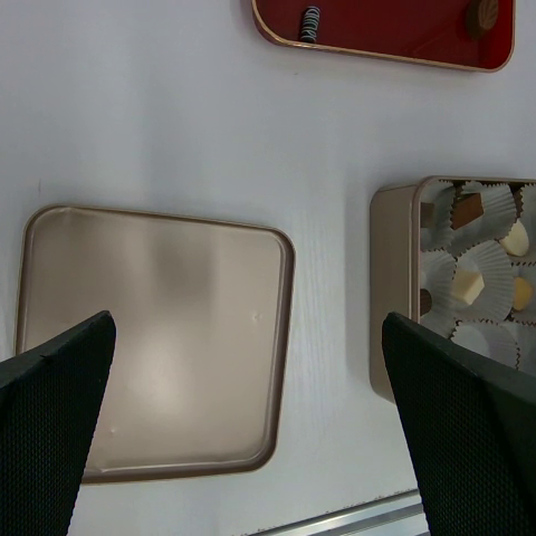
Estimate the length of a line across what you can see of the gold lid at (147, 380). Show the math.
True size: about 19.0 cm
Endpoints: (138, 481), (162, 215)
Apparent size = sqrt((162 - 138)^2 + (481 - 215)^2) = 267 px
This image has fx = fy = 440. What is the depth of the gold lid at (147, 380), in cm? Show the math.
Depth = focal length * true size / apparent size = 440 * 19.0 / 267 = 31.3 cm
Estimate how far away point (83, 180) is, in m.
0.290
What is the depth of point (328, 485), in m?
0.364
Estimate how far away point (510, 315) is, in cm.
38.5
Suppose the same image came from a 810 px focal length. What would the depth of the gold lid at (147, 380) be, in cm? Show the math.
Depth = focal length * true size / apparent size = 810 * 19.0 / 267 = 57.6 cm
